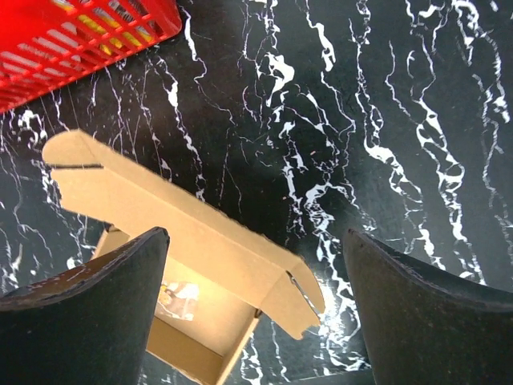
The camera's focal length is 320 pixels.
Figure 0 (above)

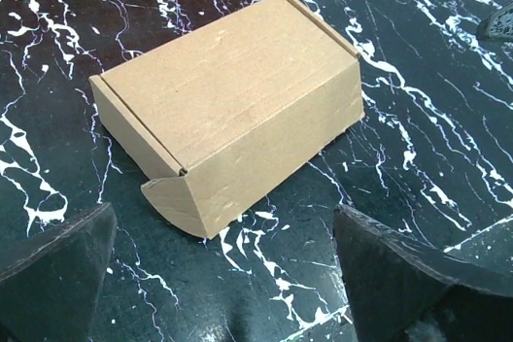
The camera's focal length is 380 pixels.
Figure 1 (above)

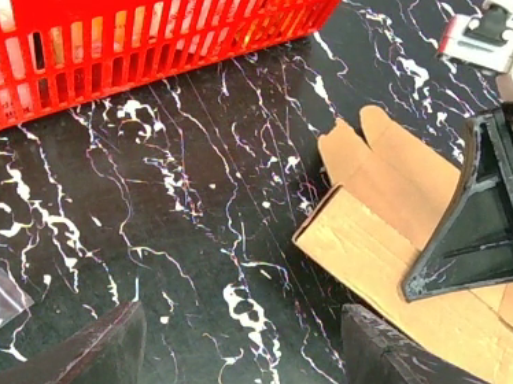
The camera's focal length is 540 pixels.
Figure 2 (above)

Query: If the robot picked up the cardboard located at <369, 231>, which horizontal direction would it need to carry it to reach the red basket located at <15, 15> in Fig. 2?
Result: left
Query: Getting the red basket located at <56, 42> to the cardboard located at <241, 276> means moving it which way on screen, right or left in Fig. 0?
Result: right
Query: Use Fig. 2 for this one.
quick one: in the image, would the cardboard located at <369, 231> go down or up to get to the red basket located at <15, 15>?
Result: up
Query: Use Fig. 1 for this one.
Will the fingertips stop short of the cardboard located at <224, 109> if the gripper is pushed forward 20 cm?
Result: no
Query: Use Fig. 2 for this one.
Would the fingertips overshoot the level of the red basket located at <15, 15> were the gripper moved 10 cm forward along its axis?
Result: no
